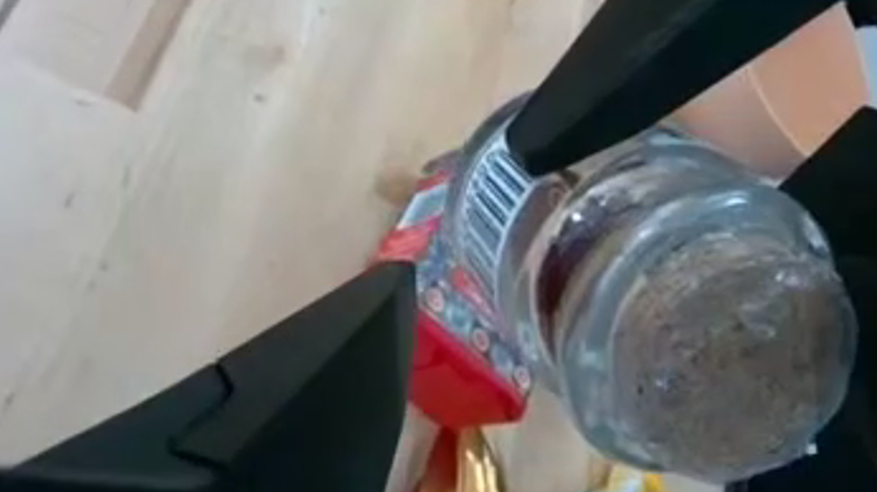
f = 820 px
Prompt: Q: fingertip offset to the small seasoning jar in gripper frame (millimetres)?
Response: right: 1 millimeter, up: 13 millimeters and back: 17 millimeters

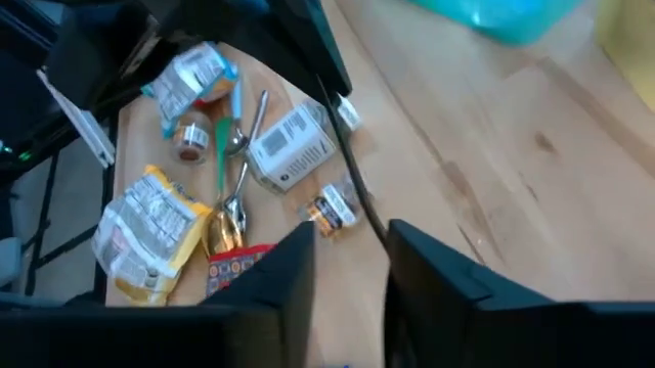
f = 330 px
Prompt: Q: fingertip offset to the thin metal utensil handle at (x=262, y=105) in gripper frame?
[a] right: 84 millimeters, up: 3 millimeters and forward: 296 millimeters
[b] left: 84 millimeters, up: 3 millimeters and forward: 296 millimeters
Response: b

